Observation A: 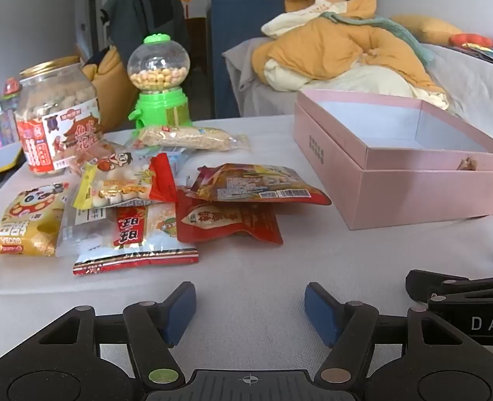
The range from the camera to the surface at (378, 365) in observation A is 113 millimeters.
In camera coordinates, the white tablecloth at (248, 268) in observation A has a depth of 180 millimeters.
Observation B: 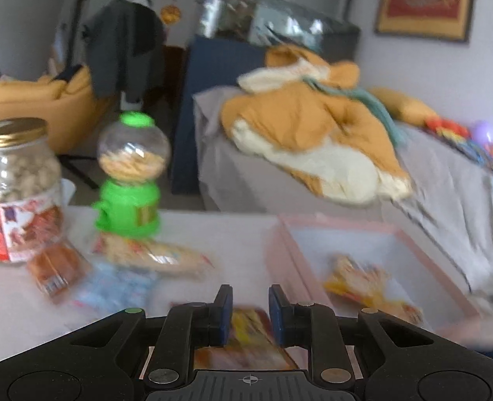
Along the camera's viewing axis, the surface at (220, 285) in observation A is 168 millimeters out.
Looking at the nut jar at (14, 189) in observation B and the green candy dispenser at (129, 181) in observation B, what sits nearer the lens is the nut jar.
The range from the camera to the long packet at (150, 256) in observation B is 273 millimeters.
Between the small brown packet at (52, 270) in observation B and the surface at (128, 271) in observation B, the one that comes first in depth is the small brown packet at (52, 270) in observation B.
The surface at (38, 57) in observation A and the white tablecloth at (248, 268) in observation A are 4037 millimeters apart.
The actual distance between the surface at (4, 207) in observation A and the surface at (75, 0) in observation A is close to 5454 millimeters.
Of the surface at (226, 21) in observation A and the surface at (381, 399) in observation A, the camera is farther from the surface at (226, 21) in observation A.
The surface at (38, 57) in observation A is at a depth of 2634 millimeters.
